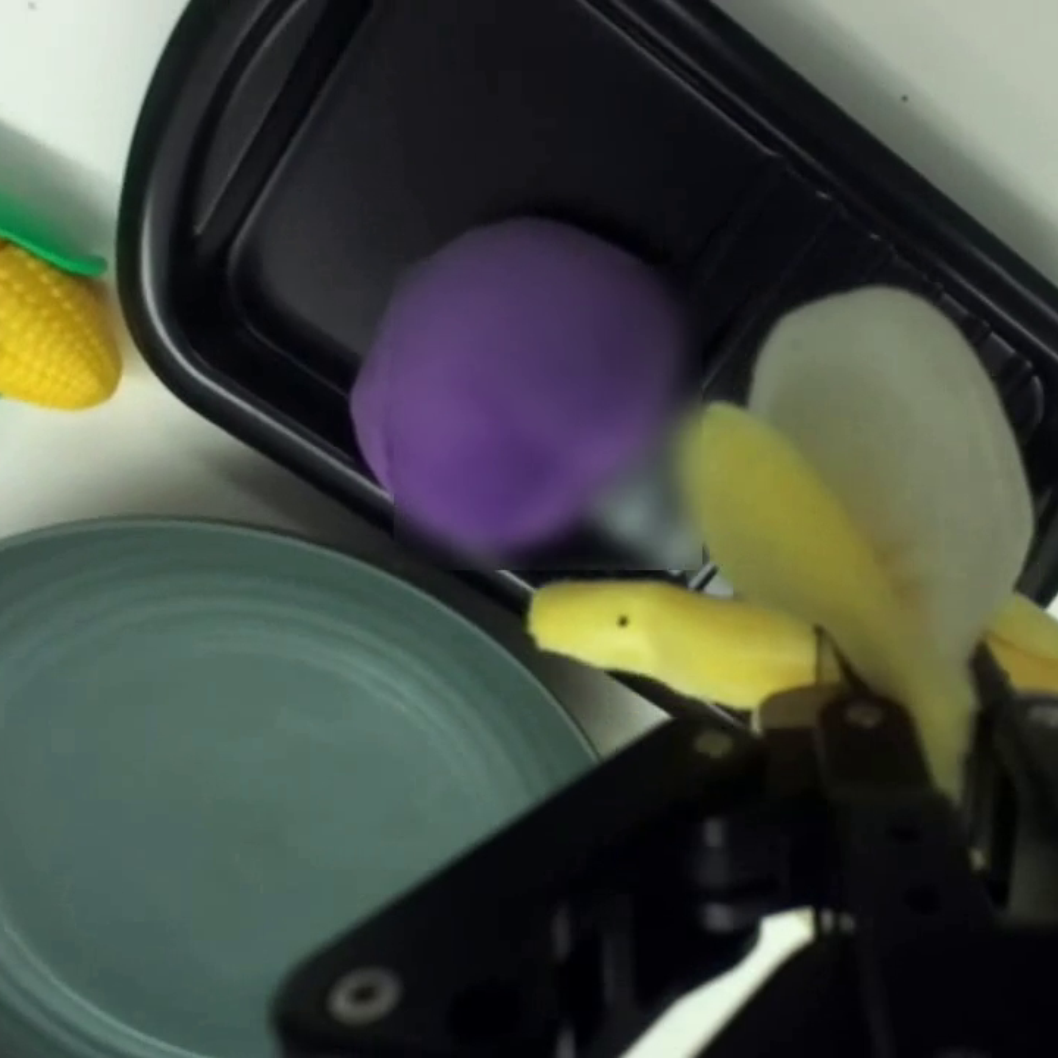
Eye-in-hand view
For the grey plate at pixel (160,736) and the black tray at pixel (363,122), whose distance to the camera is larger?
grey plate
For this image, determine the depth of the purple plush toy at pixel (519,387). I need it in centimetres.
23.8
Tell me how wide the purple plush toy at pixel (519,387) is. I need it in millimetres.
67
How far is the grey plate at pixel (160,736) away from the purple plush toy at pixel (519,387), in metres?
0.188
